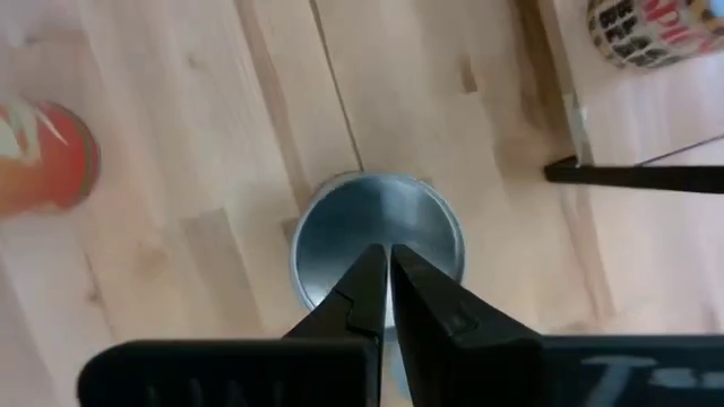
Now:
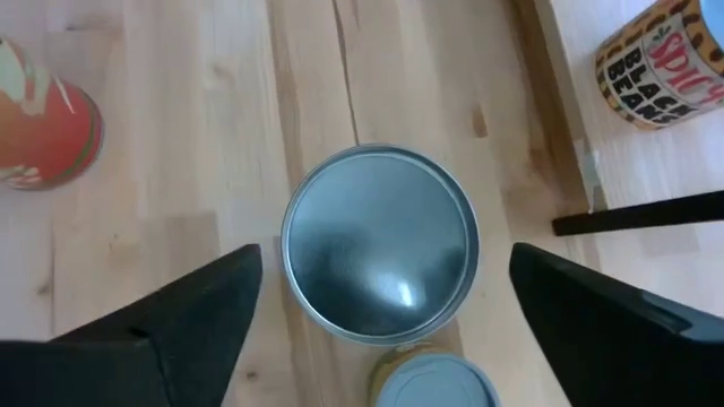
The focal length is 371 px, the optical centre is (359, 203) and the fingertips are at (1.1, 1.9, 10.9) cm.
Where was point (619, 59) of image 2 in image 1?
[611, 6]
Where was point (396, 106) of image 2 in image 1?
[381, 74]
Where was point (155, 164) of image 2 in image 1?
[156, 171]
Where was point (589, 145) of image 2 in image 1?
[578, 100]
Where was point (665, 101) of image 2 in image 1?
[657, 52]
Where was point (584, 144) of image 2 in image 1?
[573, 98]
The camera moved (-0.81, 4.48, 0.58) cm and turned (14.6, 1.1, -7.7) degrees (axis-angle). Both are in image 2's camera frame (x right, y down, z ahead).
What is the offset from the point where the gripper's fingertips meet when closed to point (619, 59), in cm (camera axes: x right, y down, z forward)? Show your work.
Match in image 1: (611, 6)
Lens distortion: small
Corrected for the turn = (611, 6) rotated by (-14.6, -1.1, 7.7) degrees = (597, 147)
Parallax in y = 147 - 59 = 88 px
Pixels from centre = 147 - 203 = -56 px
Depth = (focal length * move down - pixels from centre * move ahead) / parallax = (371 * 4.48 - (-56) * 0.58) / 88 = (1662.08 - (-32.48)) / 88 = 1694.56 / 88 = 19.3 cm
Right of the camera ≈ 13.8 cm
Down from the camera ≈ -7.6 cm
From the fingertips = (right, down, depth) - fingertips = (13.8, -7.6, 19.3) - (1.1, 1.9, 10.9) = (12.7, -9.5, 8.4) cm
Between the fingers? no
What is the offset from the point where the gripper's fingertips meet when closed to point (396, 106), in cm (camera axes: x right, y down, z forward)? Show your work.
Match in image 1: (381, 74)
Lens distortion: small
Corrected for the turn = (381, 74) rotated by (-14.6, -1.1, 7.7) degrees = (383, 177)
Parallax in y = 177 - 106 = 71 px
Pixels from centre = 177 - 203 = -26 px
Depth = (focal length * move down - pixels from centre * move ahead) / parallax = (371 * 4.48 - (-26) * 0.58) / 71 = (1662.08 - (-15.08)) / 71 = 1677.16 / 71 = 23.6 cm
Right of the camera = (x - centre x) * depth / focal length = (396 - 359) * 23.6 / 371 = 2.4 cm
Down from the camera = (y - centre y) * depth / focal length = (106 - 203) * 23.6 / 371 = -6.2 cm
From the fingertips = (right, down, depth) - fingertips = (2.4, -6.2, 23.6) - (1.1, 1.9, 10.9) = (1.3, -8.1, 12.7) cm
Between the fingers? no
